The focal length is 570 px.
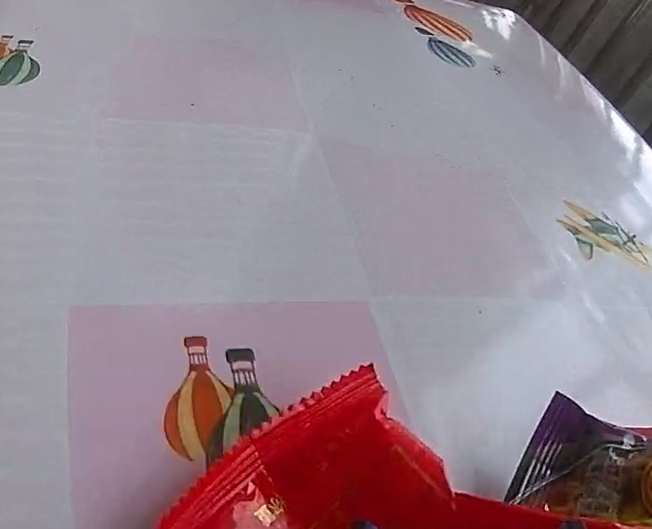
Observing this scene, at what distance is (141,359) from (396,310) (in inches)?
3.41

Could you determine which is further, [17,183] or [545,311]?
[545,311]

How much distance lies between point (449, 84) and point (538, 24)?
1.403 metres

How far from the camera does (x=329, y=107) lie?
280 mm

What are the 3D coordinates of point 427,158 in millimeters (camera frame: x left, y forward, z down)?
(-48, 274, -53)

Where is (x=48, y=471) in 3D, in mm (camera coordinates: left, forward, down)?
(69, 118, 44)

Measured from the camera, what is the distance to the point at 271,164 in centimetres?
23.0

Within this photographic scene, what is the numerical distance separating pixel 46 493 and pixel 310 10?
360 millimetres

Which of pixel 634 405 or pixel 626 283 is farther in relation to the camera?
pixel 626 283

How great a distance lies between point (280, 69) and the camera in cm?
29.8

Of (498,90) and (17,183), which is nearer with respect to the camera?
(17,183)

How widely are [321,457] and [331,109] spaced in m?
0.205

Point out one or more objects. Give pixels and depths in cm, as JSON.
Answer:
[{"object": "red snack wrapper", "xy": [322, 492], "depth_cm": 10.9}, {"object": "pink table", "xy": [182, 171], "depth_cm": 21.0}]

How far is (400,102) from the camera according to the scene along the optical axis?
31.2 cm

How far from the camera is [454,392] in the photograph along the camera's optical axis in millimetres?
172

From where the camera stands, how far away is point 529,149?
12.89 inches

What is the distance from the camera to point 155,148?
8.48 inches

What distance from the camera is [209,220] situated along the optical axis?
0.195 metres
